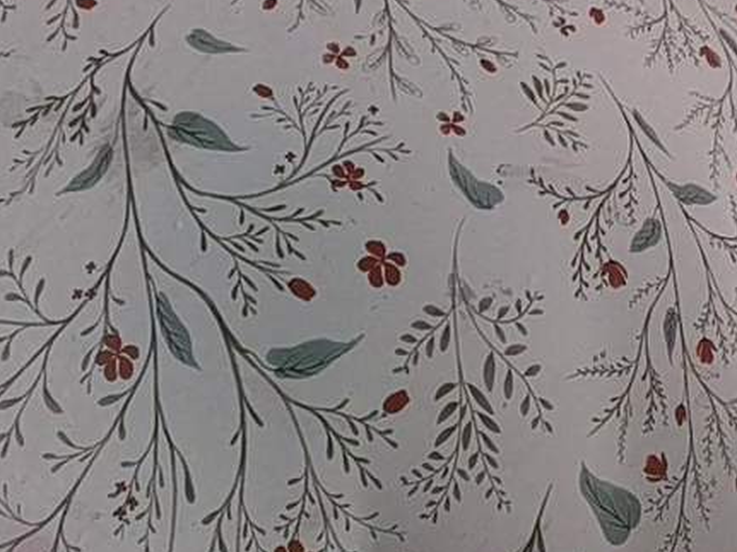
Input: Where along the depth axis is the spot at pixel (x=29, y=481), counting from the camera (millimeters)?
Output: 161
Input: Where along the depth axis is the spot at pixel (x=257, y=380), counting from the camera (millimeters)?
Output: 185
Input: Where along the depth axis is the spot at pixel (x=563, y=209), counting from the camera (millimeters)?
Output: 223
Input: Where along the depth axis is the spot at pixel (x=154, y=467), counting from the camera (millimeters)?
Output: 170
Input: Where along the depth axis is the spot at pixel (x=592, y=422), counting from the camera (millimeters)?
Output: 197
Input: Where along the depth axis is the spot at pixel (x=720, y=472), counting from the camera (millimeters)?
Output: 198
Input: How far does the camera sit from the spot at pixel (x=628, y=404) (millimeters)?
Output: 201
